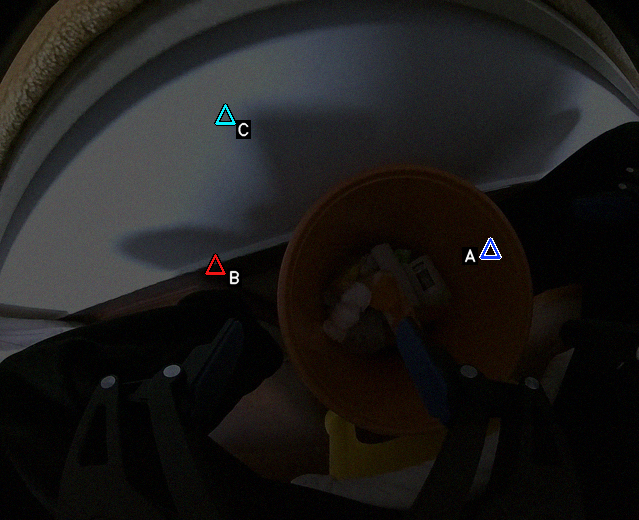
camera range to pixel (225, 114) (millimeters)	122
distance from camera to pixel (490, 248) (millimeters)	210
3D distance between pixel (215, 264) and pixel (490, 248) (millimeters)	369
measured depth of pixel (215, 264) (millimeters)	357
